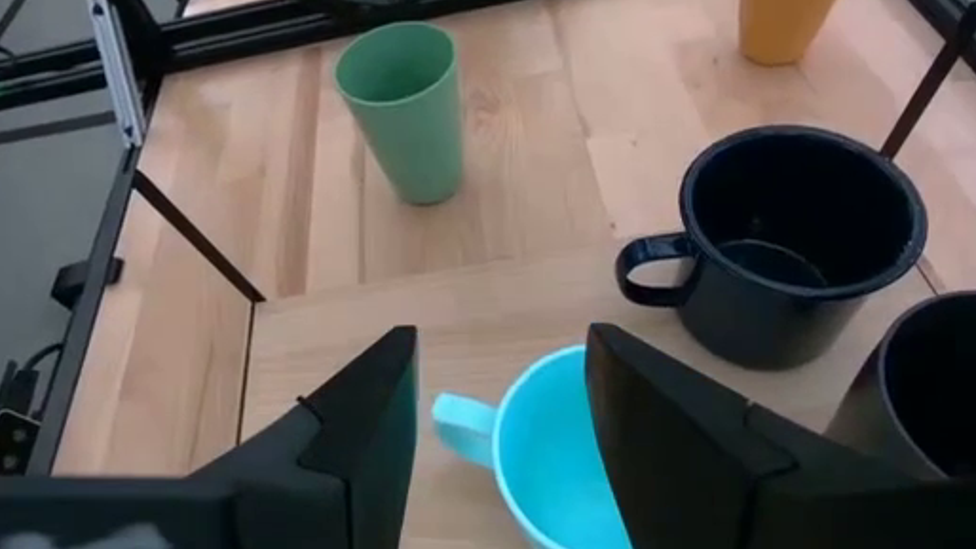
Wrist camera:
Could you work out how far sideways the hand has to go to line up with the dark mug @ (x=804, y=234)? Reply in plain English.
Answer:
0.194 m to the right to line up with the dark mug @ (x=804, y=234).
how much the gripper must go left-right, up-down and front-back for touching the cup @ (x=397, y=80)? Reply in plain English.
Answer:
You'd move 0.043 m to the left, 0.009 m up and 0.375 m forward.
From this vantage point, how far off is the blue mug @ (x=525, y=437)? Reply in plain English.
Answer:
Approximately 0.269 m.
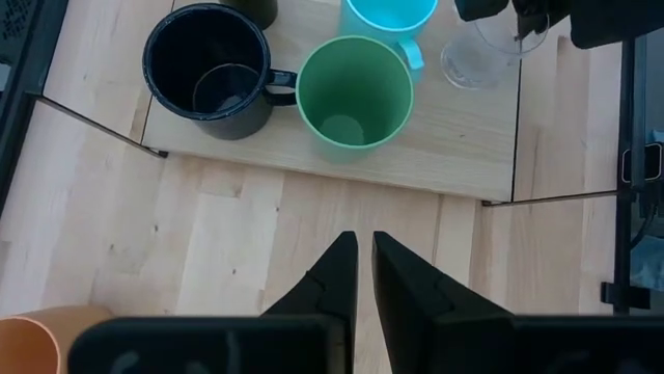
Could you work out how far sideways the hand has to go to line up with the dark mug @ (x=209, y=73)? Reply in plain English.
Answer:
0.145 m to the left to line up with the dark mug @ (x=209, y=73).
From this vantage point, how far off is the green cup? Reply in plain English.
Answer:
Approximately 0.310 m.
